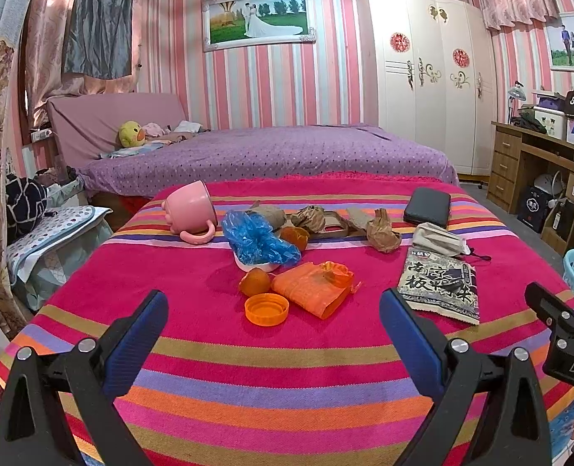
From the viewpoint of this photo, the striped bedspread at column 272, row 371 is 18.3 centimetres away.
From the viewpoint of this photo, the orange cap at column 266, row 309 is 23.7 centimetres away.
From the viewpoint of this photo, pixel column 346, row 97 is 269.4 centimetres away.
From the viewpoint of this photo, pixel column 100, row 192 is 119.6 centimetres away.
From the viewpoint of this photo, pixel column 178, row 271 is 30.2 centimetres away.
